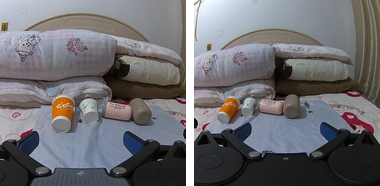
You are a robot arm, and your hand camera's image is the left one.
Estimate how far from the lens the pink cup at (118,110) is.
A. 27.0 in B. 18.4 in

B

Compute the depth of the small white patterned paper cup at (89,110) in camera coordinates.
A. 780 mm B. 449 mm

B

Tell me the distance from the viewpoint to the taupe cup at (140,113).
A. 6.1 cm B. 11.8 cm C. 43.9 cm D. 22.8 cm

C

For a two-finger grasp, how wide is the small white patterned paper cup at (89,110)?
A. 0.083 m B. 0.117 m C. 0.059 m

C

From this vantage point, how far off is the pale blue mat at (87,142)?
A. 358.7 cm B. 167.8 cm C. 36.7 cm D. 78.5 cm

C

